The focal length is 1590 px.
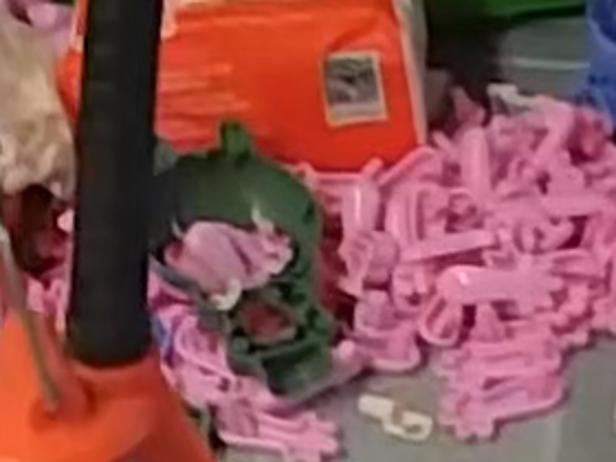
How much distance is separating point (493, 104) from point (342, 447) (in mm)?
169

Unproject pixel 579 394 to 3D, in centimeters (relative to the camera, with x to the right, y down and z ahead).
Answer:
(8.8, 5.3, 51.1)

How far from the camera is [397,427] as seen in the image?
0.509 meters

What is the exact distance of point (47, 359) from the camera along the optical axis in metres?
0.214

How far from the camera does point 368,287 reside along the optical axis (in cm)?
53.7

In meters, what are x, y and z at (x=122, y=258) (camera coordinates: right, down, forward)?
(-0.025, 0.004, 0.216)

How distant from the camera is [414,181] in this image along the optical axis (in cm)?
55.9

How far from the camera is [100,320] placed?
0.219m

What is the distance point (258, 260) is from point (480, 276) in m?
0.077

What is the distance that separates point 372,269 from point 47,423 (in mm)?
326

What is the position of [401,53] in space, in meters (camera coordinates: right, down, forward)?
(0.032, -0.061, 0.548)

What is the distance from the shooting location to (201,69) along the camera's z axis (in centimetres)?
55.9

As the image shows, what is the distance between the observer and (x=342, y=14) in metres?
0.558

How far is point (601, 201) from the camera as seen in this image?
55.4cm

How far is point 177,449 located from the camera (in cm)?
22.8
